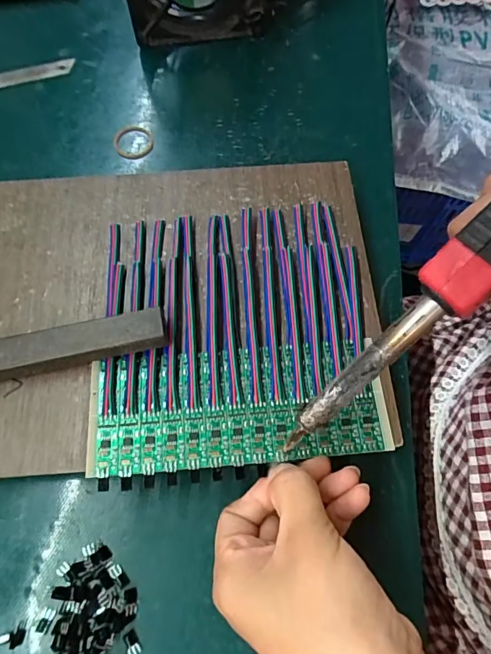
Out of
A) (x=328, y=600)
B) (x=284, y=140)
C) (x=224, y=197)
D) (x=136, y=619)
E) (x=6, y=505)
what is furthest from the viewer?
(x=284, y=140)

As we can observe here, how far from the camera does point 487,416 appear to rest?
0.260 metres

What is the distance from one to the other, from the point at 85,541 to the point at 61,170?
0.279m

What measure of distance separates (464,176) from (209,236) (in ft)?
2.169

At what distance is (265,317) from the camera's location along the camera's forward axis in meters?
0.267

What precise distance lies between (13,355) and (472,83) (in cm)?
91.5

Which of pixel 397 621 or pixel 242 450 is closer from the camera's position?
pixel 397 621

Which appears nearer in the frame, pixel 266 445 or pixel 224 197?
pixel 266 445

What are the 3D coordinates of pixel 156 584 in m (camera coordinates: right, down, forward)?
(-0.049, 0.142, 0.240)

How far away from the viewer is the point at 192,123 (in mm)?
368

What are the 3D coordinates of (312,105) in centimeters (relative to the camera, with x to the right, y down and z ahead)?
(5.8, -19.2, 37.5)

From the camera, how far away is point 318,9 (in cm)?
42.4

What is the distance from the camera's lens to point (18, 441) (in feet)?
0.788

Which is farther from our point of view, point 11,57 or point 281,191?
point 11,57

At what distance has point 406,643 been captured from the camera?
0.545 feet

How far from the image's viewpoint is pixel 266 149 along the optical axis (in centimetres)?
35.7

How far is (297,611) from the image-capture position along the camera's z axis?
16.9 centimetres

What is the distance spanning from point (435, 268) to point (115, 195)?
8.58 inches

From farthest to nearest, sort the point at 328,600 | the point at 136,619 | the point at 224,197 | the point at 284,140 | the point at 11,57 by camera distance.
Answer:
the point at 11,57 > the point at 284,140 > the point at 224,197 > the point at 136,619 > the point at 328,600

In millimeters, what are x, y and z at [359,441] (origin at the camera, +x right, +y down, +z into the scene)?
(62, 63, 237)

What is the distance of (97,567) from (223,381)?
125mm

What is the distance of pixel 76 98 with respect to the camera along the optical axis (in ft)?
1.239

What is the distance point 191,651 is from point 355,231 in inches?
10.32
